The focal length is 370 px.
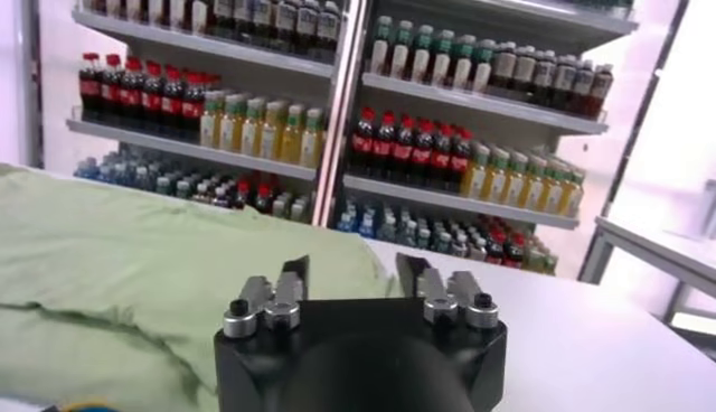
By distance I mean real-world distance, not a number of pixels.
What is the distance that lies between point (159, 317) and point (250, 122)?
1.129 m

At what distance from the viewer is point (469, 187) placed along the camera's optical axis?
134.4 cm

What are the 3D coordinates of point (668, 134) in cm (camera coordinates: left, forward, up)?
(-157.9, 189.6, 38.8)

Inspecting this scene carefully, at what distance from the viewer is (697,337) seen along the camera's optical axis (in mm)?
2060

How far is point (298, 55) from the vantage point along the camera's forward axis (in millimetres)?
1301

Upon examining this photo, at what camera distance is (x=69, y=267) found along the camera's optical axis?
1.049ft

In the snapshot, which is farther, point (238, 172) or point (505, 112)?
point (238, 172)

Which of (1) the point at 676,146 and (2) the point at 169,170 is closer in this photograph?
(2) the point at 169,170

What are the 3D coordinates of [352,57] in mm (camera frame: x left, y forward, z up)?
(29, 1168, 481)

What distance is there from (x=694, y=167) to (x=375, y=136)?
1.804 m

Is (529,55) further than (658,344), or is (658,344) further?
(529,55)

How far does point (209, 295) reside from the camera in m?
0.322

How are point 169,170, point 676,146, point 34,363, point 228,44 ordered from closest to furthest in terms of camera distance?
point 34,363
point 228,44
point 169,170
point 676,146

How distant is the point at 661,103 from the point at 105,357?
241.2cm

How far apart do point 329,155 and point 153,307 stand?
3.141 ft

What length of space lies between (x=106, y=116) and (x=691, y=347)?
5.409 ft

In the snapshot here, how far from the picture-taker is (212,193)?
1379 mm

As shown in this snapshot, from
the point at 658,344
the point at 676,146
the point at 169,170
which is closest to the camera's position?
the point at 658,344

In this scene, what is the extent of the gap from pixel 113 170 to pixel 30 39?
3.615 ft

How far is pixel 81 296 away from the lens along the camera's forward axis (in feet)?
0.932

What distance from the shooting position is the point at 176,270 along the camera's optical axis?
35.0cm

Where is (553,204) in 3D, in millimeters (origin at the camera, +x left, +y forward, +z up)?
(-702, 1358, 22)

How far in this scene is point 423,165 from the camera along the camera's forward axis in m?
1.342
